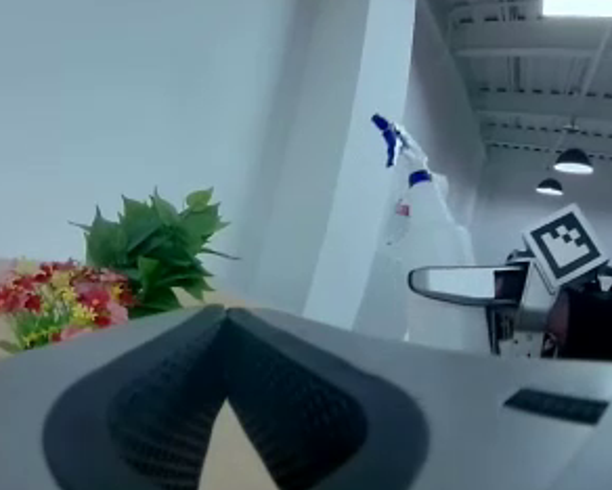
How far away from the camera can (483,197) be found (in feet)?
17.982

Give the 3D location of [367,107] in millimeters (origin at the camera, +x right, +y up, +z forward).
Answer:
(292, 586, 1316)

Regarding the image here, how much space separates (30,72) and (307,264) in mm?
1167

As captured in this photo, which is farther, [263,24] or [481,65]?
[481,65]

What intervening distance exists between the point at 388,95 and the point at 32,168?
1.535 meters

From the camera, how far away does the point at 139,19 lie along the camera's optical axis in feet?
2.278

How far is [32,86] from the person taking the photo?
1.801ft

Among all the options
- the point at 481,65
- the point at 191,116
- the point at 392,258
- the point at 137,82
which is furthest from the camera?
the point at 481,65

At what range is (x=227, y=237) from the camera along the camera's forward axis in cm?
127.3

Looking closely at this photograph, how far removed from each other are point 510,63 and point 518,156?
6.091ft

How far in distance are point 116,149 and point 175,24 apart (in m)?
0.469

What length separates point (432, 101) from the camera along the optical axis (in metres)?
3.064

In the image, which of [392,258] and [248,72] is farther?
[392,258]

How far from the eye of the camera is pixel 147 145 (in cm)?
87.8

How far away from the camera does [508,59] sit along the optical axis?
12.160ft

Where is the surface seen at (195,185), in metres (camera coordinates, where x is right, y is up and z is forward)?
(-0.391, 0.204, 1.073)

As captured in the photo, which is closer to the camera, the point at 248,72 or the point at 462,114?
the point at 248,72

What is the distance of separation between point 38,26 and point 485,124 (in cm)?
653.1

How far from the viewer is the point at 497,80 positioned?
14.505 ft

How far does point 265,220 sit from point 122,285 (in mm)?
1067

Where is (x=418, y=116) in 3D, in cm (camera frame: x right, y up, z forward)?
(110.0, 115.2, 281.9)

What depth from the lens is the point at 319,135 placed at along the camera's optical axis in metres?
1.279

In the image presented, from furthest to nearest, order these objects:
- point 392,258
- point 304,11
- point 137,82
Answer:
point 392,258 → point 304,11 → point 137,82
